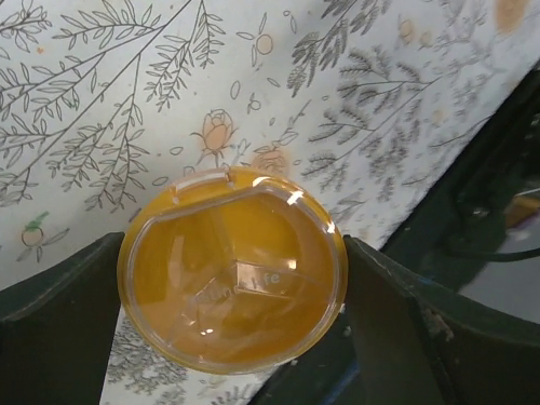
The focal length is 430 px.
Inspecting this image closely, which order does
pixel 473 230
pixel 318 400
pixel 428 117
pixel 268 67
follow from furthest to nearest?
pixel 473 230 → pixel 318 400 → pixel 428 117 → pixel 268 67

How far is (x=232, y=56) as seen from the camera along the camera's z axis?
0.189 m

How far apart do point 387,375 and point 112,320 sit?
0.081 metres

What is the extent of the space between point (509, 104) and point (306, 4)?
0.219m

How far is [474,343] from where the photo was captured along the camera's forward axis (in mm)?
67

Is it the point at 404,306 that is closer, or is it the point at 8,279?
the point at 404,306

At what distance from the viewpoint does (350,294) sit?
13.5 centimetres

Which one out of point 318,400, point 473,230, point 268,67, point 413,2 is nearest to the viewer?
point 268,67

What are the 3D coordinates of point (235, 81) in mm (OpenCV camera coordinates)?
(-16, -56, 194)

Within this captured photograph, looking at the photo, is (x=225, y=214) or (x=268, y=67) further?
(x=268, y=67)

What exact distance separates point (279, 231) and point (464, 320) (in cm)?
6.6

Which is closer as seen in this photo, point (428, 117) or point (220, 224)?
point (220, 224)

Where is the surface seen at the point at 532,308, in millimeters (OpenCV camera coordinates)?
(310, 125, 523)

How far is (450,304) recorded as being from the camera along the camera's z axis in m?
0.089

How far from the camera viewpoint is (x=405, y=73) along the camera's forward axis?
259mm

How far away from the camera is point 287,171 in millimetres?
230

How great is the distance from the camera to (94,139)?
0.539 ft

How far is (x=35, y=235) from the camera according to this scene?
6.40 inches

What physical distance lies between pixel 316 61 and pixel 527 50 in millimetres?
210

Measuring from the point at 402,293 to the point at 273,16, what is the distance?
147 millimetres

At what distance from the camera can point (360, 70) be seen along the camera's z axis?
0.777 feet

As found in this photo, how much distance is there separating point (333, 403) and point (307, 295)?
0.234m

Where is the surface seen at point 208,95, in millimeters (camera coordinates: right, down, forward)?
(-27, -48, 188)
